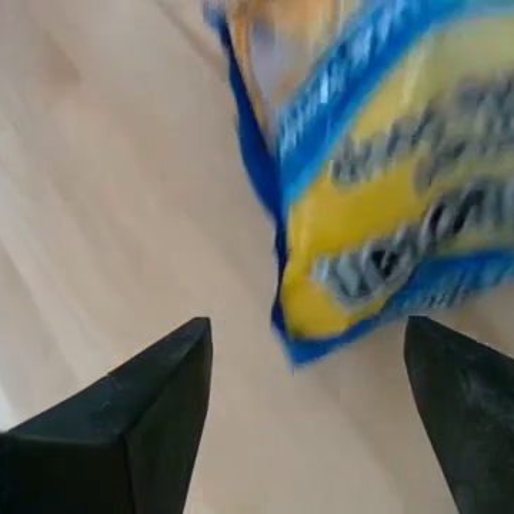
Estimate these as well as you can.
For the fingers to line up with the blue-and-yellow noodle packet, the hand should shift 3.3 cm to the right.
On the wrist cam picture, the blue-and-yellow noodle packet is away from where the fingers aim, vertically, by 4.7 cm up.
